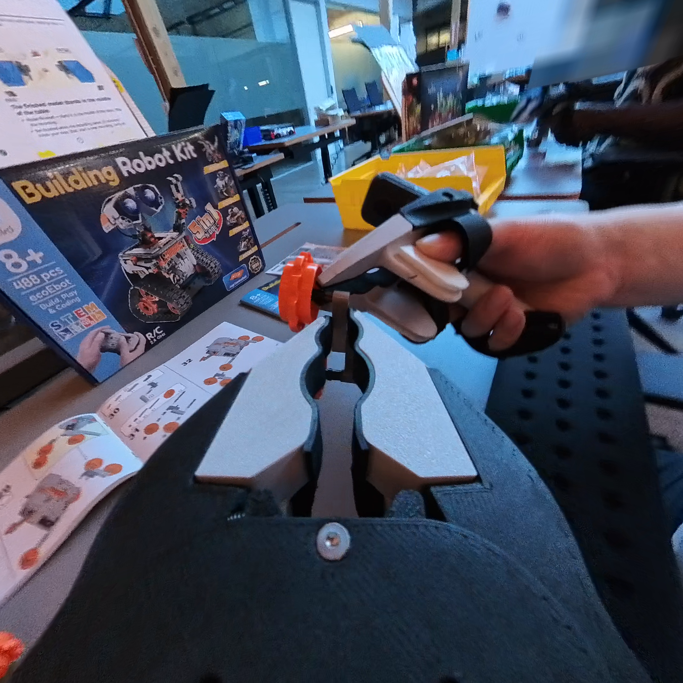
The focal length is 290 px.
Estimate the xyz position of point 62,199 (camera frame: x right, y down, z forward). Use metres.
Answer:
(-0.284, -0.145, 0.291)

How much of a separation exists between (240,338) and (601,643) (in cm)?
38.8

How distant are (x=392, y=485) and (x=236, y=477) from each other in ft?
0.119

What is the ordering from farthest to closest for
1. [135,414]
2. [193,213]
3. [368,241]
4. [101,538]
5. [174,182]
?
[193,213]
[174,182]
[135,414]
[368,241]
[101,538]

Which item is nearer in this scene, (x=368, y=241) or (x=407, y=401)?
(x=407, y=401)

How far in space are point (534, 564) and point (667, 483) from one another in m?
0.370

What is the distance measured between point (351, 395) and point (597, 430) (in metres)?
0.188

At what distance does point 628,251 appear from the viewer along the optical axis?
172 mm

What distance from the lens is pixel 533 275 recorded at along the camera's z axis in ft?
0.587

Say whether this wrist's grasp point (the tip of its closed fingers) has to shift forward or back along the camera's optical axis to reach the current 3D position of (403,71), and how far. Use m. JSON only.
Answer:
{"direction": "forward", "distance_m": 1.004}

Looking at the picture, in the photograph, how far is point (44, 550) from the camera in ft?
0.691

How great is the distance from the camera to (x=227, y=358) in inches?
14.06

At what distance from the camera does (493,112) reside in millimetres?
1319

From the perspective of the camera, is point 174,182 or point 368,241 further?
point 174,182

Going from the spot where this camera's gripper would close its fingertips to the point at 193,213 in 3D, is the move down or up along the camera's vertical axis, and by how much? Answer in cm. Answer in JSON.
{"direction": "up", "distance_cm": 16.5}

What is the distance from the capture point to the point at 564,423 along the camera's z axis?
8.13 inches

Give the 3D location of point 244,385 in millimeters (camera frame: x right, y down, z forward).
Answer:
(-30, 14, 90)

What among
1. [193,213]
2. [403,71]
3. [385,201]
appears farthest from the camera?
[403,71]

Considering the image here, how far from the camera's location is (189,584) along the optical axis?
0.148ft

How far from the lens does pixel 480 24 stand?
105.73 inches

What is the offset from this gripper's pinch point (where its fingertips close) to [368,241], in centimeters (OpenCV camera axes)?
(1.5, -3.9, 0.0)

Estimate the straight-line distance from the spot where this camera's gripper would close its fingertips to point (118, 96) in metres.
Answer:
0.551

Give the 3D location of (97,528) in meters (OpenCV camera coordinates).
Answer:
(-0.190, 0.146, 0.224)

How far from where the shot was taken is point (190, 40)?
144.59 inches

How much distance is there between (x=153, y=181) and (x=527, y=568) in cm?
46.7

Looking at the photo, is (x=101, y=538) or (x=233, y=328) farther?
(x=233, y=328)

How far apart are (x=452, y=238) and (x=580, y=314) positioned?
0.101m
